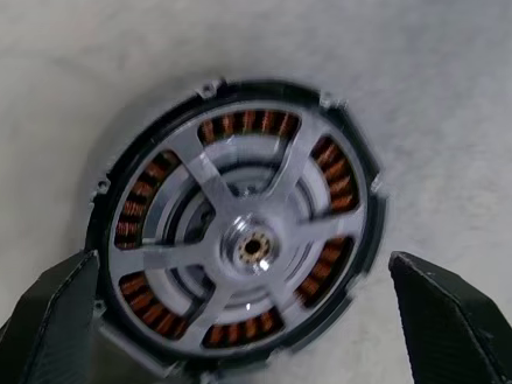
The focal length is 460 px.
Planning a pinch grasp on the shiny spoked rotor at <239, 227>: how wide is it?
About 7.7 cm.

Guess how far the shiny spoked rotor at <239, 227> is from the lens.
About 12.3 cm.

